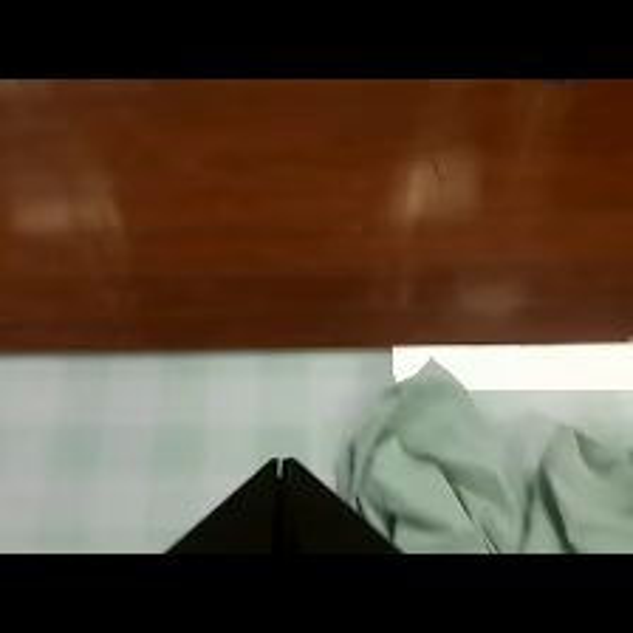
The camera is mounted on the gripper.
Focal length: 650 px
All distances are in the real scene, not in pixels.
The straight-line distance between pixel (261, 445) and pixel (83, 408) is 13.4 centimetres.
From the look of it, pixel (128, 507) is 44.0 centimetres from the camera.
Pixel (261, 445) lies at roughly 45.7 centimetres from the camera.
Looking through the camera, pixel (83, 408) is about 47.4 centimetres away.
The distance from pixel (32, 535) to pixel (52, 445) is 6.3 centimetres.
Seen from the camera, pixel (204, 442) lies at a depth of 45.9 centimetres.
